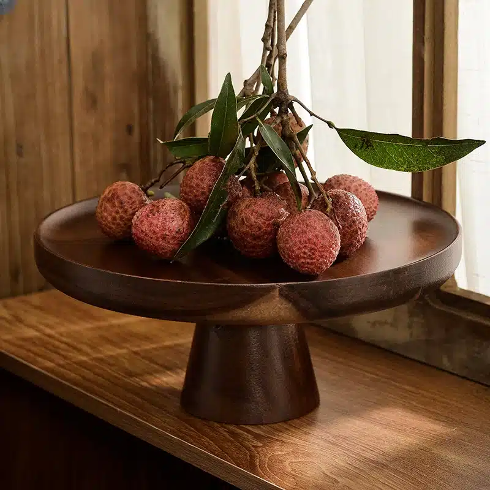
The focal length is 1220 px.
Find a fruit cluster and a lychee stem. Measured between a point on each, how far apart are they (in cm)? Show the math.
Fruit cluster: pixel (247, 217), depth ≈ 66.7 cm
Lychee stem: pixel (273, 51), depth ≈ 74.6 cm
Gap across the image ≈ 10.5 cm
Depth gap = 74.6 − 66.7 = 7.9 cm
Total distance = √(gap across the image² + depth gap²) = √(10.5² + 7.9²) = 13.1 cm
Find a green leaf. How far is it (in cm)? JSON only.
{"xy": [405, 149], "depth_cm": 66.9}
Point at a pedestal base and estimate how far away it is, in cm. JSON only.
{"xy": [249, 375], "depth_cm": 72.1}
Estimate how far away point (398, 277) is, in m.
0.647
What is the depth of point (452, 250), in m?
0.682
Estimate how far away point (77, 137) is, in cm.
98.6
